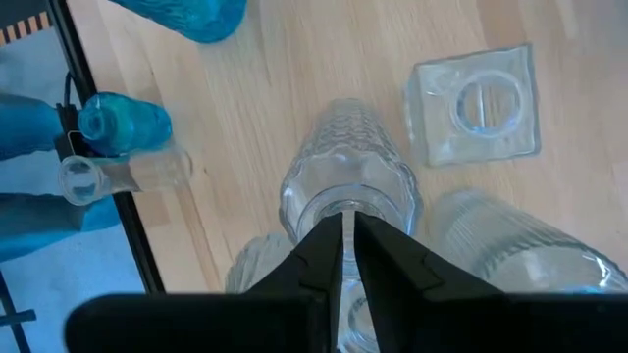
Q1. State the lateral offset of the blue vase at 125,126 with respect to the gripper tips. Measure in centimetres.
A1. 21.8 cm to the left.

Q2. how far till the fingertips are even with the blue vase at 125,126
Measure in centimetres.
A2. 24.9 cm.

